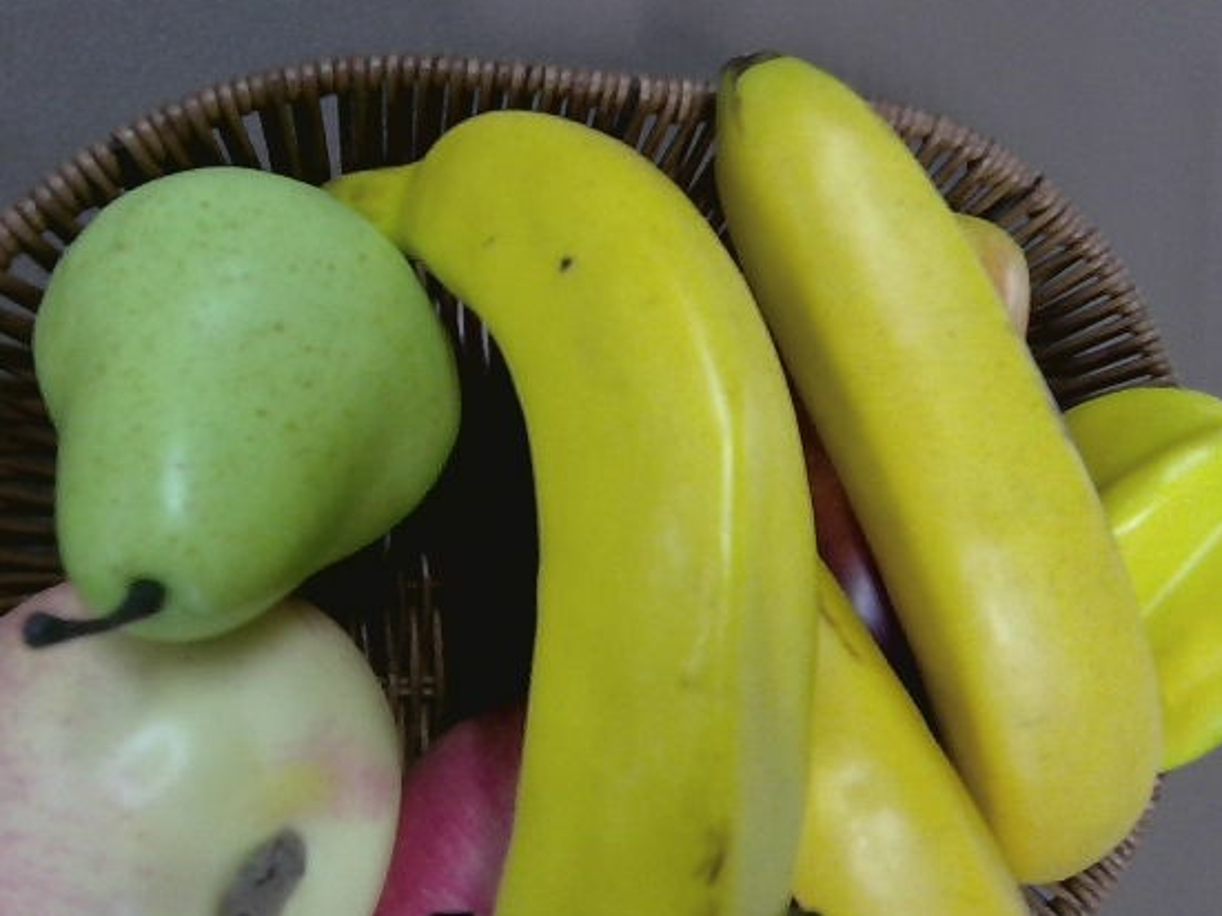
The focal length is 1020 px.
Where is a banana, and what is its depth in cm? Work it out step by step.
Position in the image: (923, 393)
Edge pixels: (782, 58), (1115, 842)
Size in the image = √((1115 - 782)² + (842 - 58)²) = 852 px
Physical size ≈ 15.2 cm
Distance = focal length · physical size / size in the image = 1020 · 15.2 / 852 = 18.2 cm
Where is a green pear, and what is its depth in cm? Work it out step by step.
Position in the image: (245, 355)
Edge pixels: (240, 624), (250, 172)
Size in the image = √((250 - 240)² + (624 - 172)²) = 452 px
Physical size ≈ 7.2 cm
Distance = focal length · physical size / size in the image = 1020 · 7.2 / 452 = 16.2 cm
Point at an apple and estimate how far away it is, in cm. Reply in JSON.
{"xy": [129, 788], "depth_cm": 15.2}
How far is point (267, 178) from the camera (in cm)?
16.9
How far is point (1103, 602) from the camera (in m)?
0.170
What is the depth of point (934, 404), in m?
0.174
